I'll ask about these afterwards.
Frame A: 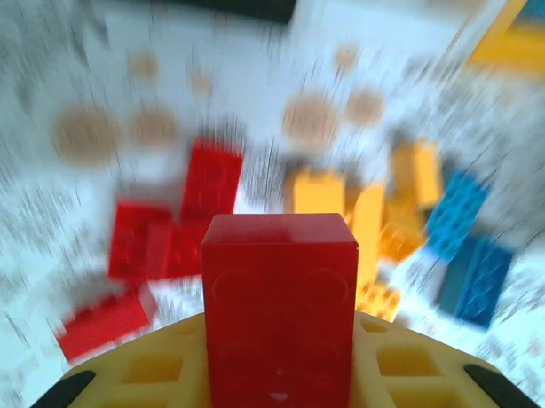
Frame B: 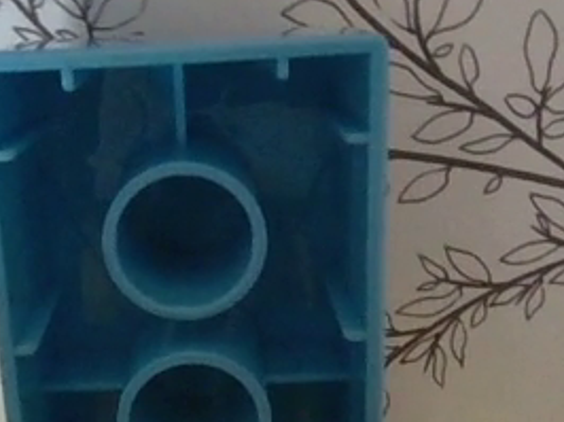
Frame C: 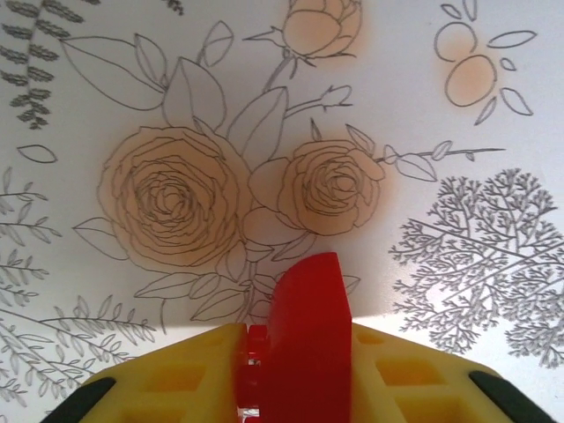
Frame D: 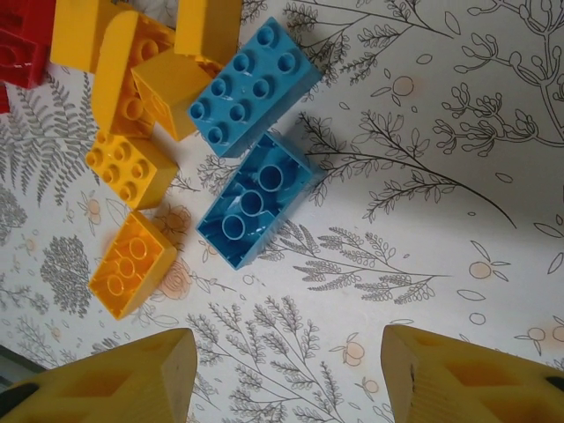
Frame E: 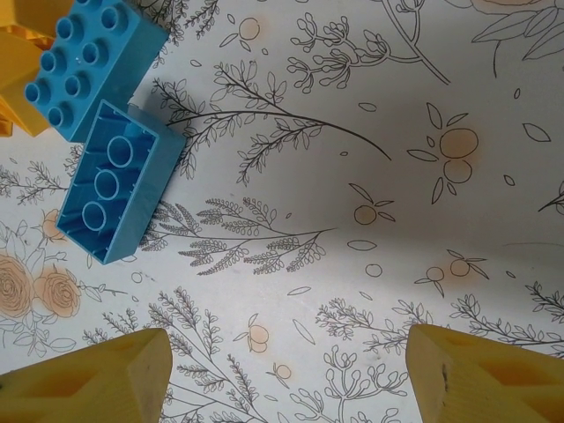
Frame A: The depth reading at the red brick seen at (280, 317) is 7 cm.
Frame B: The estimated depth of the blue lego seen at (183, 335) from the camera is 7 cm.
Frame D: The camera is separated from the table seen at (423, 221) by 16 cm.
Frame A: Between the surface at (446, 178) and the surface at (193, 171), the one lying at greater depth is the surface at (446, 178).
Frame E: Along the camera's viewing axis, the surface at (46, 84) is 15 cm out.
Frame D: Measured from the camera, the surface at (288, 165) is 16 cm away.
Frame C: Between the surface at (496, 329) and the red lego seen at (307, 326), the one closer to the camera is the red lego seen at (307, 326).
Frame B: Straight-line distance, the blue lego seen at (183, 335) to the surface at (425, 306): 3 cm.
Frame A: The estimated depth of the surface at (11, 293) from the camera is 21 cm.
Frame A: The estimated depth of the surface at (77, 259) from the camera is 22 cm.
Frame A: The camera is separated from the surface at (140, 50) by 22 cm.
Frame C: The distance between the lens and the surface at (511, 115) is 9 cm.
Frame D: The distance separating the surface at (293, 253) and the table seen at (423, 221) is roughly 7 cm.
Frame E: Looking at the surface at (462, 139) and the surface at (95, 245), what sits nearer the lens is the surface at (462, 139).
